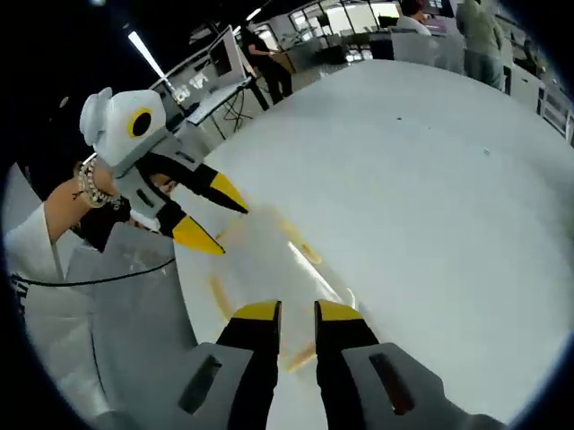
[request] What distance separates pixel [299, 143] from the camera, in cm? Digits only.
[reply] 42.0
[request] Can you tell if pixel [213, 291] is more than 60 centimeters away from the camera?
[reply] No
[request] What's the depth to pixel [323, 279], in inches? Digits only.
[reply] 9.0
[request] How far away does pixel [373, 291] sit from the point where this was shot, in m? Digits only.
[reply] 0.196
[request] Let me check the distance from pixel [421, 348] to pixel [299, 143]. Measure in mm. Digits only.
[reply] 445
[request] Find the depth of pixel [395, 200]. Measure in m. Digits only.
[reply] 0.248
